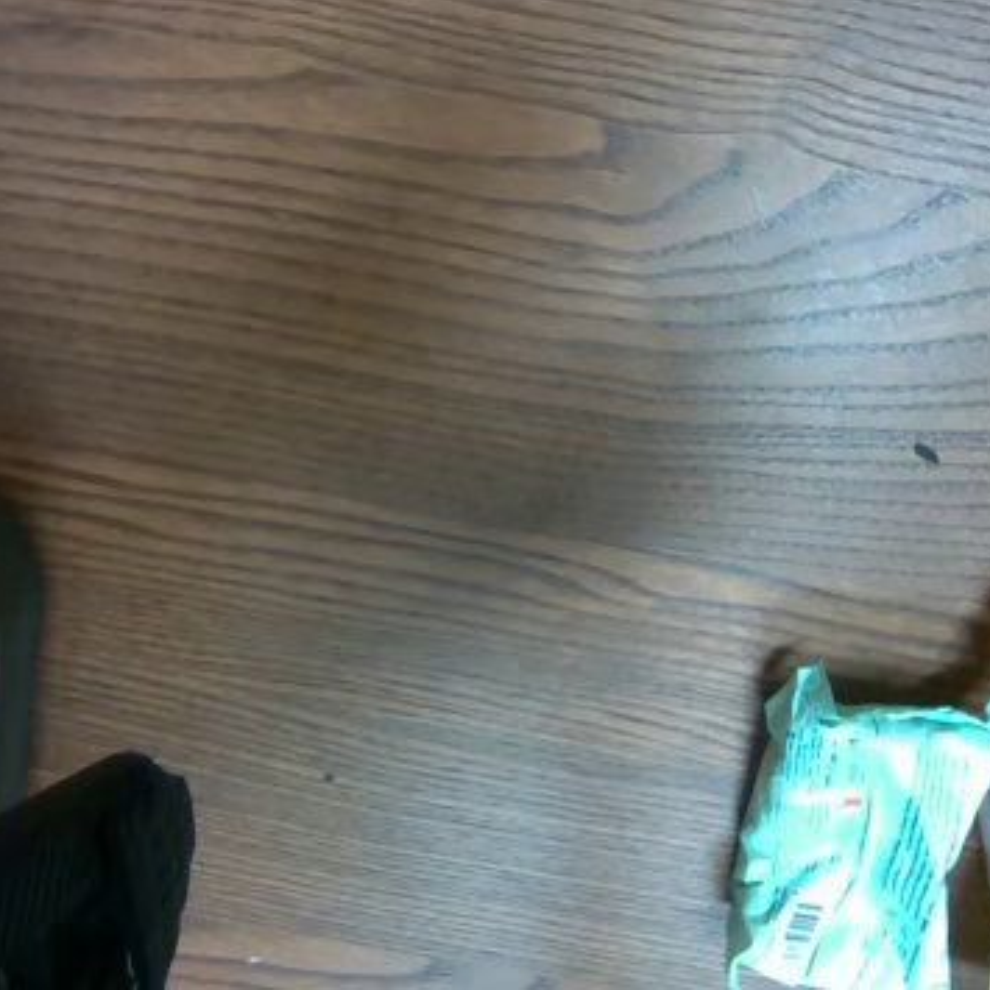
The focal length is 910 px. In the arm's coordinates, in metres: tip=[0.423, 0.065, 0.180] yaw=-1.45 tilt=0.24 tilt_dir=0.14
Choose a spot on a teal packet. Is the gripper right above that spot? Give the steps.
Teal packet: pixel (877, 776)
Spot straight below the gripper: (611, 473)
Gap right in the picture ≈ 0.079 m
Gap up in the picture ≈ -0.084 m
Picture right, in the arm's axes = (cos(yaw), sin(yaw)) = (cos(-1.45), sin(-1.45)) = (0.121, -0.993)
Picture up, in the arm's axes = (-sin(yaw), cos(yaw)) = (0.993, 0.121)
Move = gap right × picture right + gap up × picture up = 0.079 × (0.121, -0.993) + (-0.084) × (0.993, 0.121) = (-0.074, -0.089) m
Goal = tip + move = (0.423, 0.065) + (-0.074, -0.089) = (0.349, -0.024) m
Distance to move = √((-0.074)² + (-0.089)²) = 0.116 m
Lined up (within 0.02 m)? 0.116 ≥ 0.02, so no
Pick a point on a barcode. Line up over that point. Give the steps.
Barcode: pixel (804, 924)
Spot straight below the gripper: (611, 473)
Gap right in the picture ≈ 0.064 m
Gap up in the picture ≈ -0.141 m
Picture right, in the arm's axes = (cos(yaw), sin(yaw)) = (cos(-1.45), sin(-1.45)) = (0.121, -0.993)
Picture up, in the arm's axes = (-sin(yaw), cos(yaw)) = (0.993, 0.121)
Move = gap right × picture right + gap up × picture up = 0.064 × (0.121, -0.993) + (-0.141) × (0.993, 0.121) = (-0.132, -0.081) m
Goal = tip + move = (0.423, 0.065) + (-0.132, -0.081) = (0.291, -0.016) m
Distance to move = √((-0.132)² + (-0.081)²) = 0.155 m
Lined up already (within 0.02 m)? 0.155 ≥ 0.02, so no
